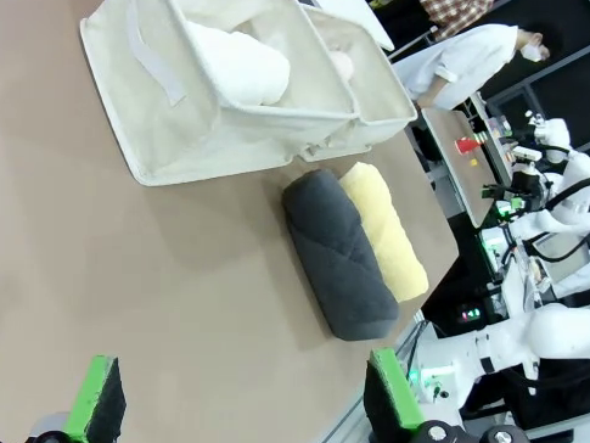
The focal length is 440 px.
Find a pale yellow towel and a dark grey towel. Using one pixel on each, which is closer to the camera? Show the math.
Pale yellow towel: pixel (383, 229), depth ≈ 63.9 cm
Dark grey towel: pixel (338, 253), depth ≈ 51.3 cm
Comparison: 51.3 < 63.9
Closer: dark grey towel
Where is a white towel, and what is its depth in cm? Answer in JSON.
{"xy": [245, 65], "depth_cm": 49.8}
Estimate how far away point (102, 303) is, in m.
0.354
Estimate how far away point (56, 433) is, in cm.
9.2
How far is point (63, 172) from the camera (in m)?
0.371
